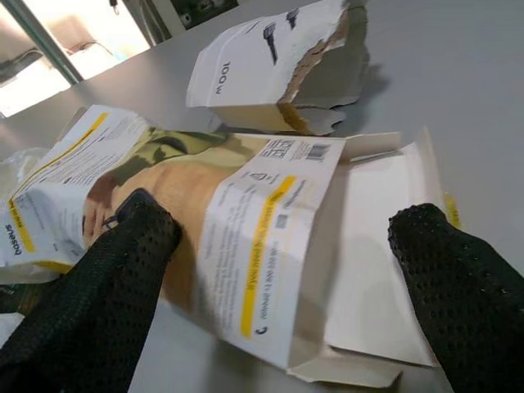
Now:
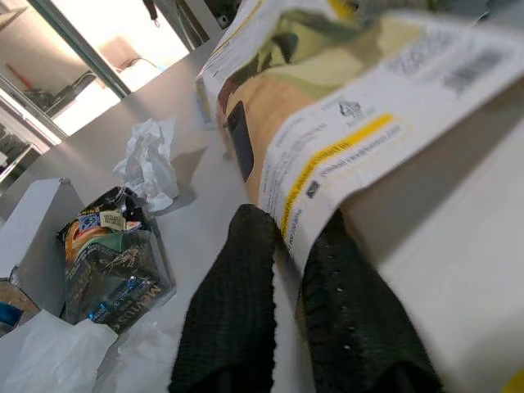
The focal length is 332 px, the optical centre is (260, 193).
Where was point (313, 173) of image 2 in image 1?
moved
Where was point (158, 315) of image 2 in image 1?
hidden
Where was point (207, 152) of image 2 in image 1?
hidden
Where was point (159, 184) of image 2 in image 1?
hidden
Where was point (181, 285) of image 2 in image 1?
hidden
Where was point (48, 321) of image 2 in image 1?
out of view
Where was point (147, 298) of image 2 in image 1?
hidden
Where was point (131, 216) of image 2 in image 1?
hidden
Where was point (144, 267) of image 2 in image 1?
hidden
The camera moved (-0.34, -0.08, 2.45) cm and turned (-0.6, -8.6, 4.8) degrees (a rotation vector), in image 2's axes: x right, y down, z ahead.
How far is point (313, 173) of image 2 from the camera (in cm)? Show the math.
Match in image 1: it moved, so can't triangulate
Estimated depth ≈ 8.0 cm
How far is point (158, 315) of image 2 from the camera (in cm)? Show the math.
Match in image 1: hidden, so can't triangulate
Estimated depth ≈ 16.7 cm
